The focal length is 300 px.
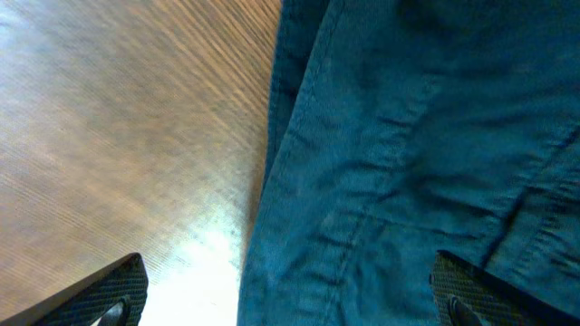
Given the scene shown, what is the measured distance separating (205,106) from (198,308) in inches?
4.38

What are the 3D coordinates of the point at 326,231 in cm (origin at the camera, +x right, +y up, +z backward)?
(1.7, -3.2, -14.0)

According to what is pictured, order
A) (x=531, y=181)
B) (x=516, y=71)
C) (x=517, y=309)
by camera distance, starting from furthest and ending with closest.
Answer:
(x=531, y=181), (x=516, y=71), (x=517, y=309)

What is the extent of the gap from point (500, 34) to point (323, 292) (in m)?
0.14

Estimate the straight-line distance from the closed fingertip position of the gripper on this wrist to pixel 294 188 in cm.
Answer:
3.9

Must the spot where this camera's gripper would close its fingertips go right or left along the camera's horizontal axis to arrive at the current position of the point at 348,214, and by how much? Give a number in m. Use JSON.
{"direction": "right", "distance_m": 0.027}

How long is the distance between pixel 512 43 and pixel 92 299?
15.6 centimetres

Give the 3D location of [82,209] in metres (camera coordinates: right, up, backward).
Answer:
(-0.089, -0.019, -0.123)

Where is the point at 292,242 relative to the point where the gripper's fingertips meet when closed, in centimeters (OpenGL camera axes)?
(0.1, -0.4, -4.5)

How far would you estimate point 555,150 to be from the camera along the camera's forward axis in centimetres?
13.1

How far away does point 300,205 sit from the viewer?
5.15 inches

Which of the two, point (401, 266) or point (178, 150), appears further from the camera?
point (401, 266)

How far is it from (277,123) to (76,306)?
8.1 centimetres

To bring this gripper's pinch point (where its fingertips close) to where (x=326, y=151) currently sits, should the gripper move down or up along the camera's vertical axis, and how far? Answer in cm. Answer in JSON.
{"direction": "up", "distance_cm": 3.9}

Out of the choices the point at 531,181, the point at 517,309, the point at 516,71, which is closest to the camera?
the point at 517,309

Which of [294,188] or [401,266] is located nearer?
[294,188]

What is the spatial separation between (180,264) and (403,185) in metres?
0.11

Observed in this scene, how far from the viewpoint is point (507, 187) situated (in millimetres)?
139

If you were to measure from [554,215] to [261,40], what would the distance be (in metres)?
0.16

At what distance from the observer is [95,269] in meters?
0.14

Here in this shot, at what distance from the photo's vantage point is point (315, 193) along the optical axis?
129 mm

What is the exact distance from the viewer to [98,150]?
0.11 meters

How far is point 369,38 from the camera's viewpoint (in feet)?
0.34

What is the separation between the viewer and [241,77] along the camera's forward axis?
105 millimetres

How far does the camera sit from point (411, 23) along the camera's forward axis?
10.3cm

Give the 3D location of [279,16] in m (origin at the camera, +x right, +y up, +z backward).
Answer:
(-0.004, 0.049, -0.098)

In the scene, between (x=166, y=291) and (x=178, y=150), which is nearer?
(x=178, y=150)
